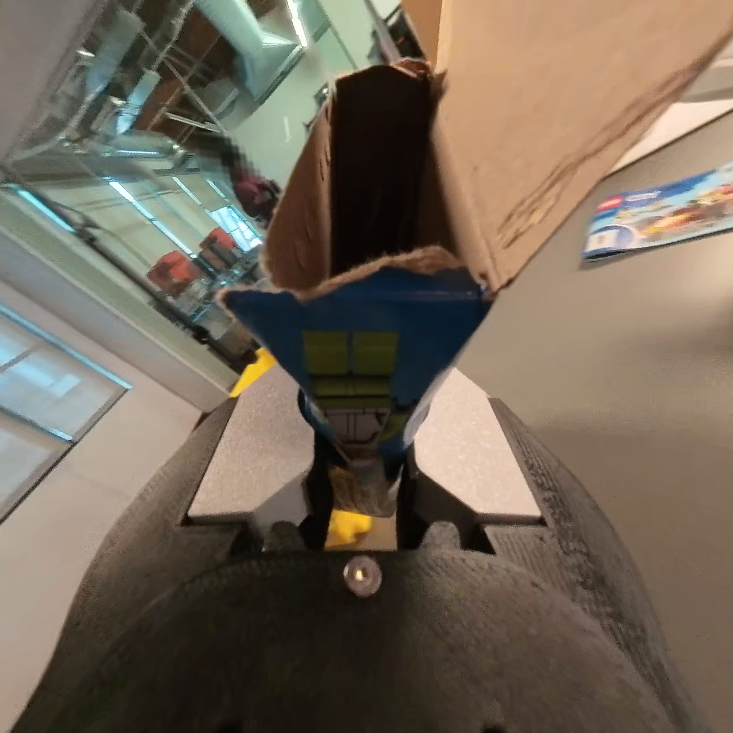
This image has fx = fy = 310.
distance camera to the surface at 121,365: 3.01 metres
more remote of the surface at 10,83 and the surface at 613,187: the surface at 10,83
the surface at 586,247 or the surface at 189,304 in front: the surface at 586,247
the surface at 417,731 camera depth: 0.04 metres
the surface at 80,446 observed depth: 2.37 metres
